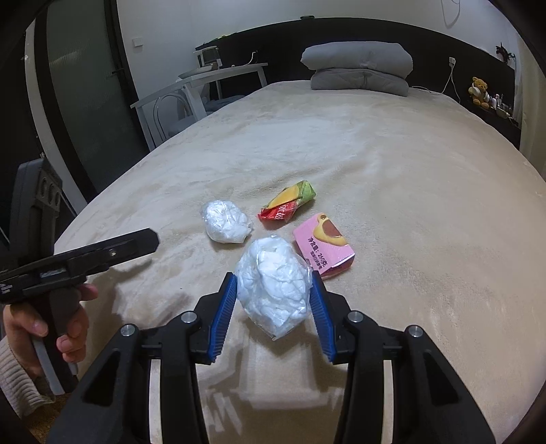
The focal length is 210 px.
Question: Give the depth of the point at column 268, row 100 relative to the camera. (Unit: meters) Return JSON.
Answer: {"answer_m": 0.885}

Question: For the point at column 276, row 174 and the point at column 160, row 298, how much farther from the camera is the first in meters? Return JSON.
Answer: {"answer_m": 0.118}

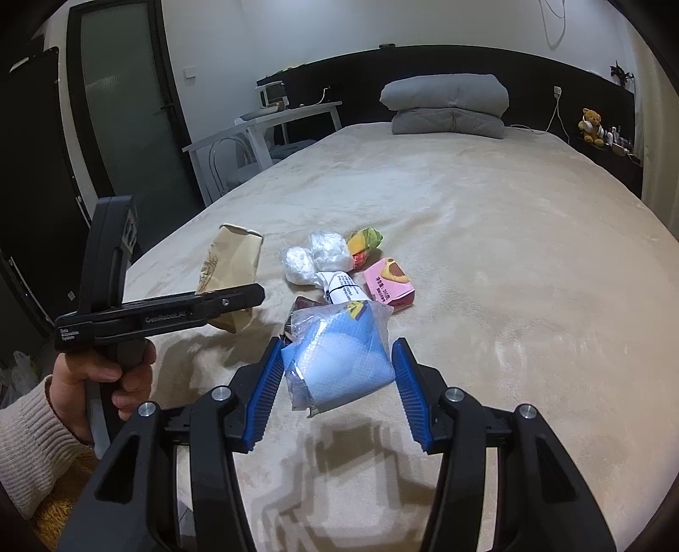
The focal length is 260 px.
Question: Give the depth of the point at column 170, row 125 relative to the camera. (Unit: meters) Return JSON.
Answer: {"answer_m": 1.130}

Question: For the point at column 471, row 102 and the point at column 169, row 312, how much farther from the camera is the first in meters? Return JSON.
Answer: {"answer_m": 0.800}

